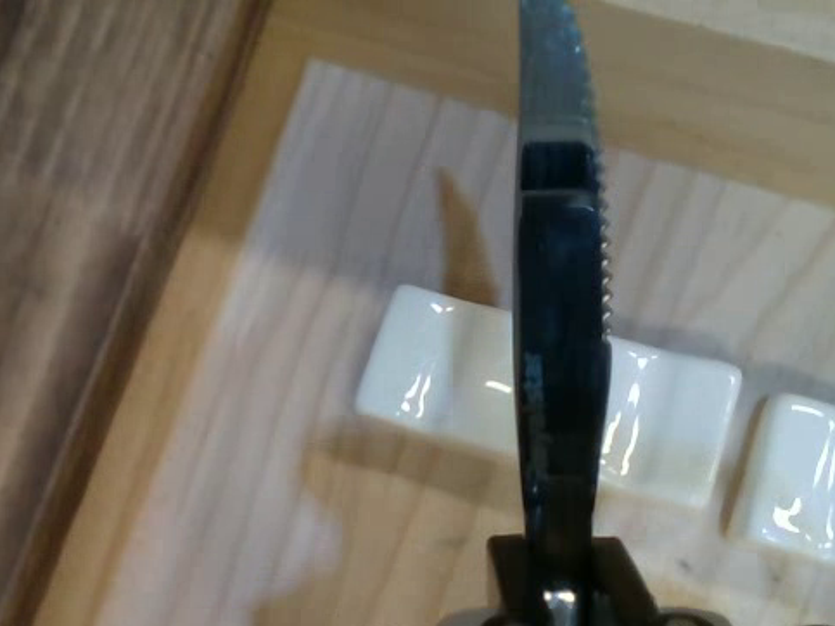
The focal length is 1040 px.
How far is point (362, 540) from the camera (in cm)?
32.8
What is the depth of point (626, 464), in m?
0.293
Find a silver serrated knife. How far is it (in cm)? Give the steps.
Location: (560, 315)
Endpoints: (513, 315), (607, 313)
Apparent span = √((607 − 513)² + (315 − 313)²) = 94 px
Physical span ≈ 1.3 cm
Distance from the camera = focal length × physical span / apparent span = 1040 × 1.3 / 94 = 14.4 cm
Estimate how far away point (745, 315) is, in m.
0.310
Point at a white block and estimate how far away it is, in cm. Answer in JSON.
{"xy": [832, 479], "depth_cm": 28.5}
